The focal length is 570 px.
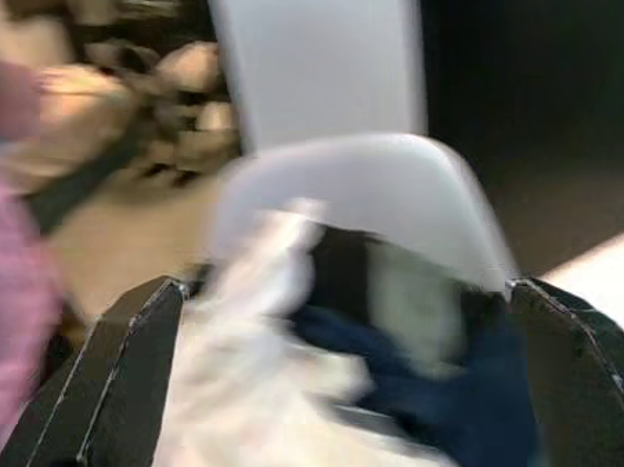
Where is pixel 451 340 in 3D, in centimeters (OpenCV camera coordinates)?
(9.7, 7.3, 39.0)

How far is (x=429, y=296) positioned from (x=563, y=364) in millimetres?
334

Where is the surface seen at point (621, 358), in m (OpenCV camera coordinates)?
(0.044, 0.018, 0.080)

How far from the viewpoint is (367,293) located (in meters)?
0.404

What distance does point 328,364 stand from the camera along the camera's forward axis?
0.338 metres

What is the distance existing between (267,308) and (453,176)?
0.283m

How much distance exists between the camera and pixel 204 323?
0.360 m

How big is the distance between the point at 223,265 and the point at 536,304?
0.327 meters

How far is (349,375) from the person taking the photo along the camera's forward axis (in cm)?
33.6

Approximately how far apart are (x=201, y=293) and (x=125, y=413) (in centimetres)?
31.5

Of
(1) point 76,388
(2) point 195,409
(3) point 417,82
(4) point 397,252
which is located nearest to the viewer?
(1) point 76,388

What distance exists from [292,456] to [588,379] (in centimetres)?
21.9

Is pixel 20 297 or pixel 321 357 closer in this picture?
pixel 321 357

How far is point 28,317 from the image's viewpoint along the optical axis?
53.1 centimetres

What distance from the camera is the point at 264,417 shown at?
299 millimetres

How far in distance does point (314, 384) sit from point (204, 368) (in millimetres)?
67

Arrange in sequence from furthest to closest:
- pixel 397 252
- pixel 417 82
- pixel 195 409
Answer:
pixel 417 82 > pixel 397 252 > pixel 195 409

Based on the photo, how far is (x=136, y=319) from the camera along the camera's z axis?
0.089 metres

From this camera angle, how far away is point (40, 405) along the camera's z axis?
74mm

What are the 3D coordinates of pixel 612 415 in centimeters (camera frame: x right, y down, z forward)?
(4.1, 2.4, 7.6)

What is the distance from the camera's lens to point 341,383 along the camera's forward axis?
327 millimetres

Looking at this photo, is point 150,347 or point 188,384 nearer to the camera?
point 150,347

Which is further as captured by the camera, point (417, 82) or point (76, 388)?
point (417, 82)
